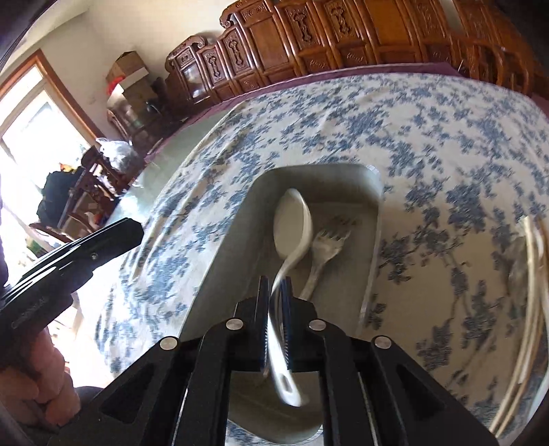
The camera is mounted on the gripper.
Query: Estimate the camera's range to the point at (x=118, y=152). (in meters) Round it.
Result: Approximately 1.38 meters.
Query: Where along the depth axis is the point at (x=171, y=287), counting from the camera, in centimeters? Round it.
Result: The depth is 25 centimeters.
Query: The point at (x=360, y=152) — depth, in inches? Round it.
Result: 10 inches from the camera.
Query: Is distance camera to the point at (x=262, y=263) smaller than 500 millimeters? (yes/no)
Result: yes
